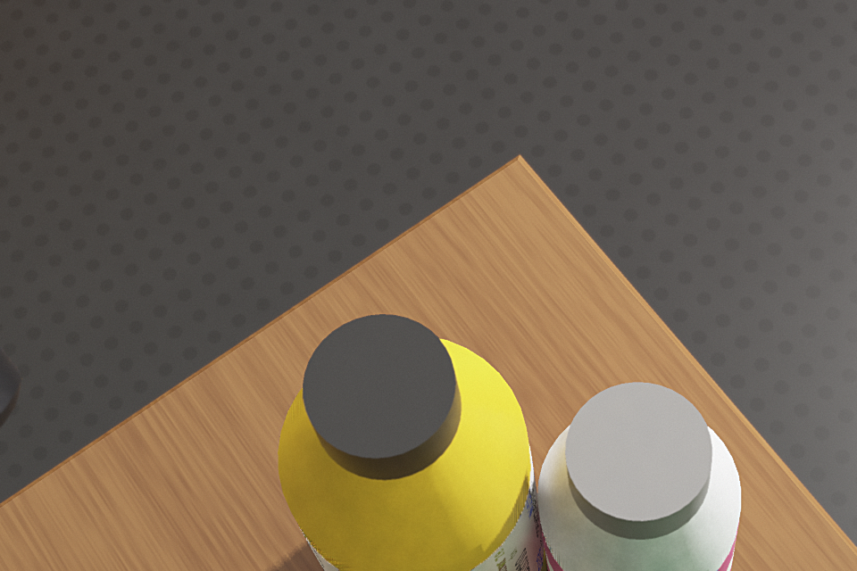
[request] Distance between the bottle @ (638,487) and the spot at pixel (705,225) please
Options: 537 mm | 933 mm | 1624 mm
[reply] 933 mm
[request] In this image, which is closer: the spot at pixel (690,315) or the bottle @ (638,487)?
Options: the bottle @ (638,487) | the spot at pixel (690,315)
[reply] the bottle @ (638,487)
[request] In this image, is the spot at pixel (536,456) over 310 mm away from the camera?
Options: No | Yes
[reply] Yes
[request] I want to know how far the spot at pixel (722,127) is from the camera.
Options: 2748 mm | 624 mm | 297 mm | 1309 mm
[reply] 1309 mm
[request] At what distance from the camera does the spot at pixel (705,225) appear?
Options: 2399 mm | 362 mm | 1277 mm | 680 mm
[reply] 1277 mm
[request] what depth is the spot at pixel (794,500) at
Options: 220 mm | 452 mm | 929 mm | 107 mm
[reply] 452 mm
